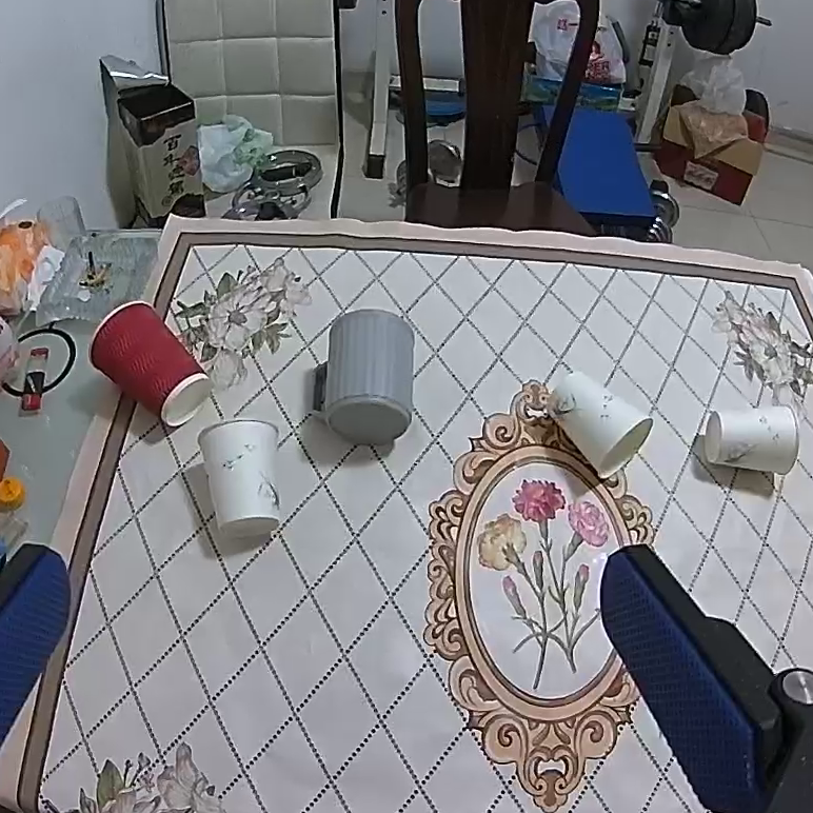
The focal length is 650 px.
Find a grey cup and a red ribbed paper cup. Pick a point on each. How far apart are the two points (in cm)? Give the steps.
Grey cup: pixel (364, 383), depth ~ 57.1 cm
Red ribbed paper cup: pixel (136, 351), depth ~ 61.0 cm
Offset across the image ~ 22.1 cm
Depth offset = 61.0 - 57.1 = 3.9 cm
Straight-line distance = sqrt(offset across the image**2 + depth offset**2) = sqrt(22.1**2 + 3.9**2) = 22.4 cm
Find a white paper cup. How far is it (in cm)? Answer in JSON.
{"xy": [761, 436], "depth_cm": 53.3}
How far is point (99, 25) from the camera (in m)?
1.047
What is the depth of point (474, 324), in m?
0.710
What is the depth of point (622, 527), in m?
0.548
